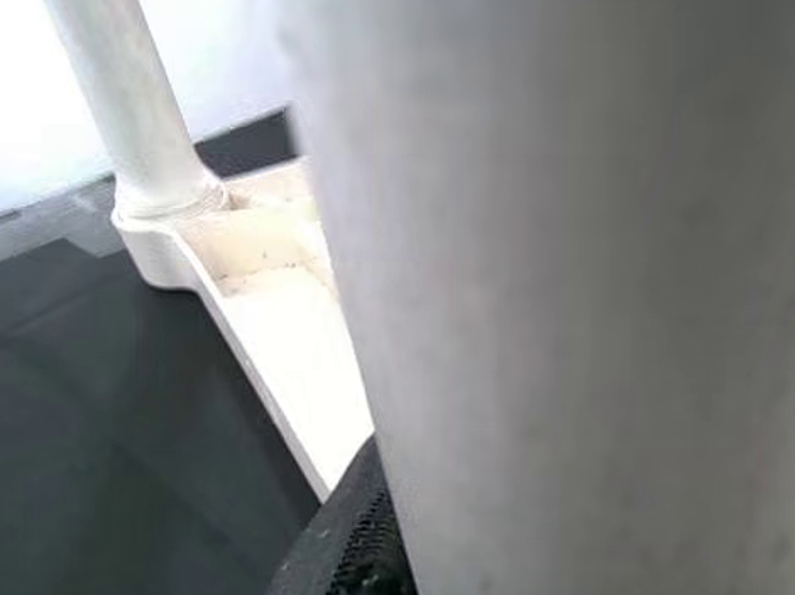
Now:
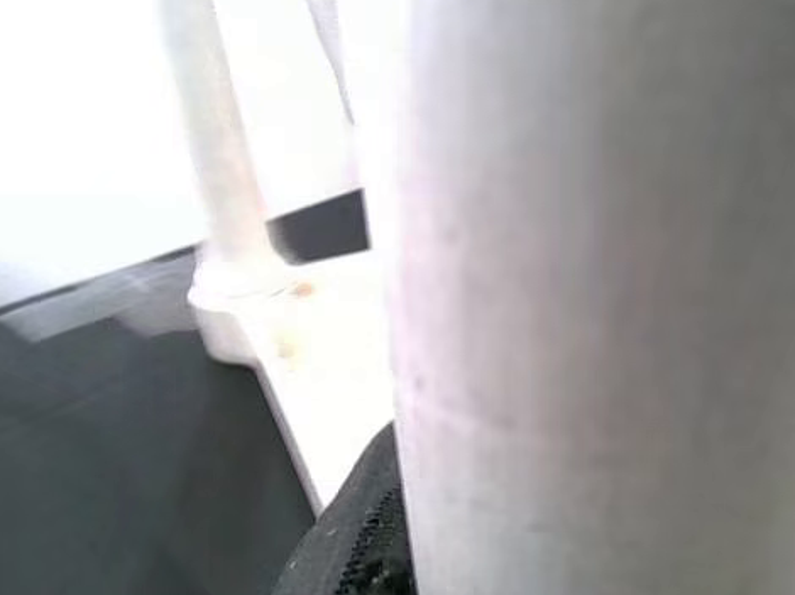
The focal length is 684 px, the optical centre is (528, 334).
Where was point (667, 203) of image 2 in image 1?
out of view
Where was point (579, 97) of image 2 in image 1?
out of view
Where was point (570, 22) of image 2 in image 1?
out of view
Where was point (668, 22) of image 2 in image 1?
out of view
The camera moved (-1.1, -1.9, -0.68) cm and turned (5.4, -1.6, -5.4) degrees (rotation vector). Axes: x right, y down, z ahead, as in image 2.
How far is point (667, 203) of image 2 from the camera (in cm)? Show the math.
Same point in image 1: out of view, so can't triangulate
Depth by eye ≈ 4.1 cm
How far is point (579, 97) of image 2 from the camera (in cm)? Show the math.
Same point in image 1: out of view, so can't triangulate
Depth by eye ≈ 3.9 cm
